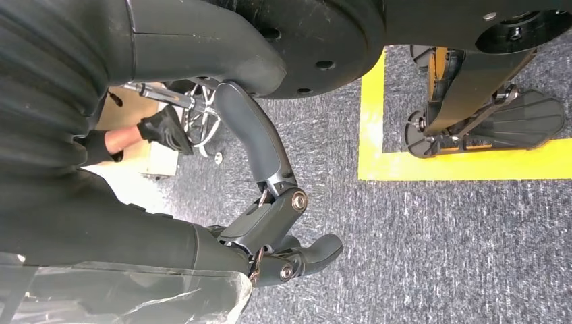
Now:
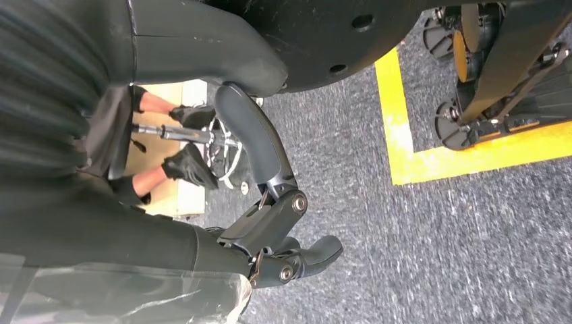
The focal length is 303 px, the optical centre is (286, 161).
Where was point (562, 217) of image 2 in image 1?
[492, 231]
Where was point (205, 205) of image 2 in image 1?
[177, 168]
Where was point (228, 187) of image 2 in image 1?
[202, 155]
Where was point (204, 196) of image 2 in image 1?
[177, 159]
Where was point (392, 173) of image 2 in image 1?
[359, 168]
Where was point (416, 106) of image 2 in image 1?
[392, 109]
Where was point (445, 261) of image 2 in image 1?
[390, 255]
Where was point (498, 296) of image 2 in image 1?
[428, 290]
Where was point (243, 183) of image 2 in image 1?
[218, 153]
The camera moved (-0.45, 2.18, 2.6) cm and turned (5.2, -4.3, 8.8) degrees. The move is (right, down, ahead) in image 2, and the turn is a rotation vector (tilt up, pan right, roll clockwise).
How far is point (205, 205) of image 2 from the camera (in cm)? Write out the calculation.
Match in image 1: (177, 168)
Lens distortion: small
Without the rotation = (177, 168) rotated by (-5.2, 4.3, -8.8) degrees = (206, 210)
Disparity in y = 210 − 205 = 5 px, too small to triangulate
Depth by eye ≈ 109.5 cm
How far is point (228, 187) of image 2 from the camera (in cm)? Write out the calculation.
Match in image 1: (202, 155)
Lens distortion: small
Without the rotation = (202, 155) rotated by (-5.2, 4.3, -8.8) degrees = (228, 193)
Disparity in y = 193 − 187 = 6 px, too small to triangulate
Depth by eye ≈ 100.9 cm
